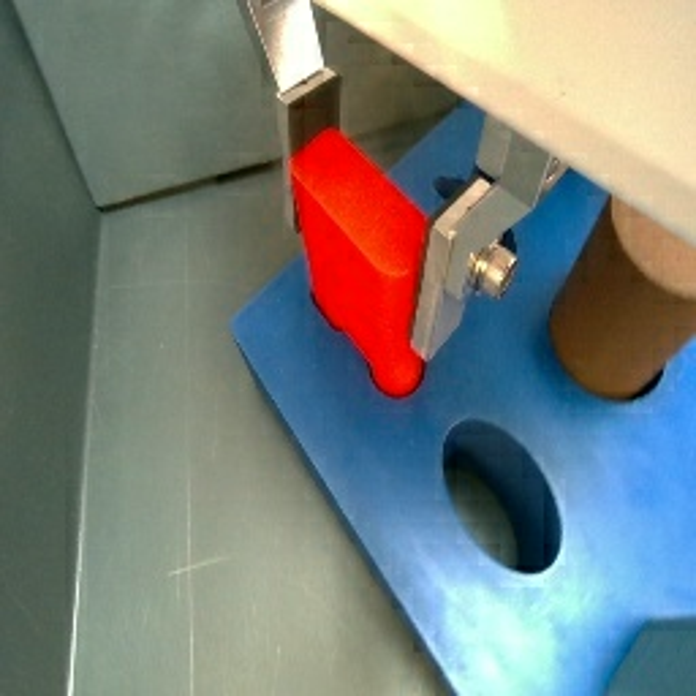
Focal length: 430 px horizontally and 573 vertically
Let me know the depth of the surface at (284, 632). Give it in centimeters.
Around 18.0 centimeters
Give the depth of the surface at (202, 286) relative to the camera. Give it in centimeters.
Around 24.7 centimeters
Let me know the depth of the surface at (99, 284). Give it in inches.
Around 10.0 inches
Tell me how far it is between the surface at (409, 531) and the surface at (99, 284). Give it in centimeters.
Around 21.5 centimeters
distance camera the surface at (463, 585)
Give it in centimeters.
Around 13.3 centimeters
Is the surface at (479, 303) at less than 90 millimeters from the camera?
No
